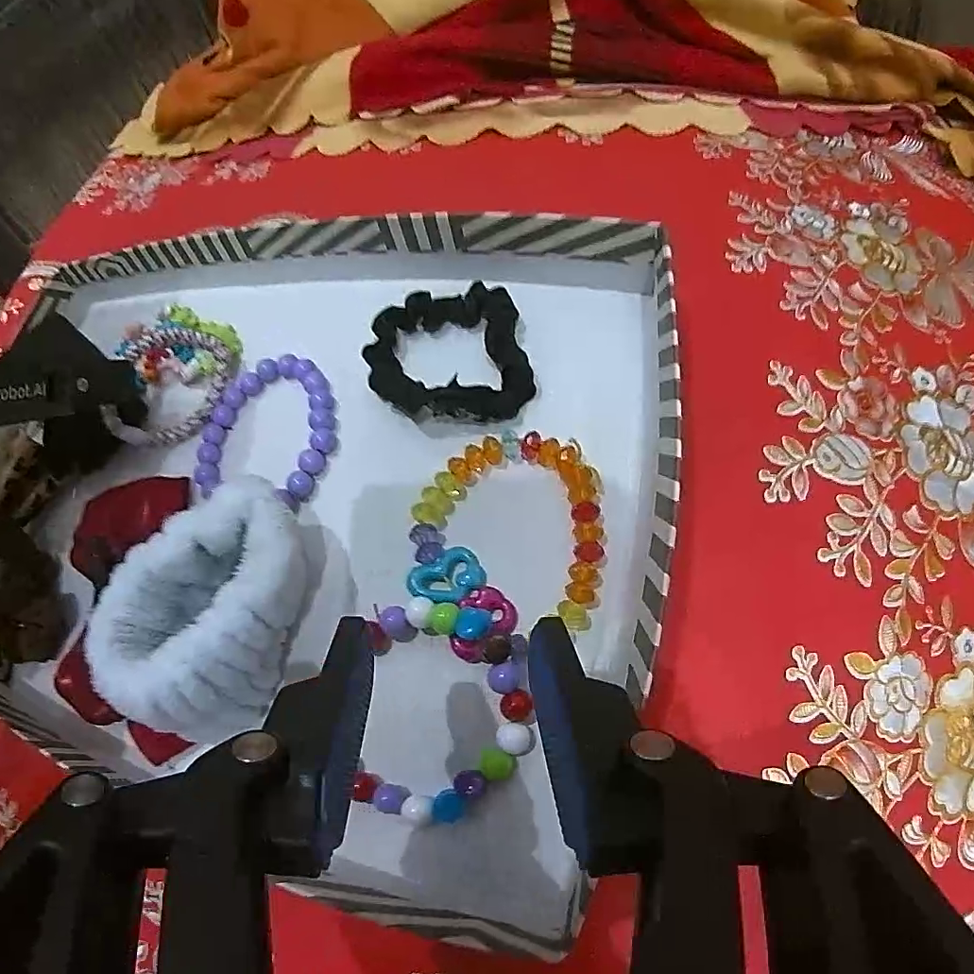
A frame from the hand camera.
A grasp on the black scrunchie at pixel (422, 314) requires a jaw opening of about 2.2 inches.
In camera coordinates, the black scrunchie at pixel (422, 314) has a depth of 8.7 inches.
